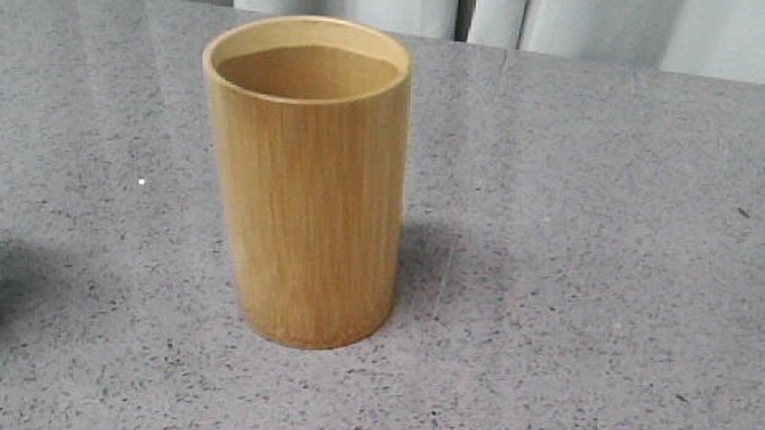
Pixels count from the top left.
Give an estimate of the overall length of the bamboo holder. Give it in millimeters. about 147 millimeters
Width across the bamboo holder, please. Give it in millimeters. about 76 millimeters
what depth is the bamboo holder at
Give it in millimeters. about 341 millimeters
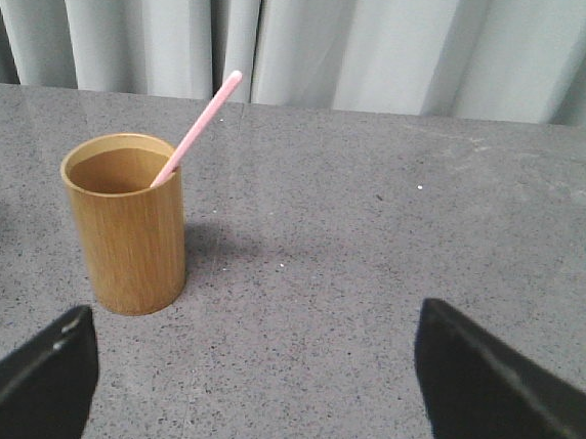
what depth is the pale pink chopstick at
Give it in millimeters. about 301 millimeters
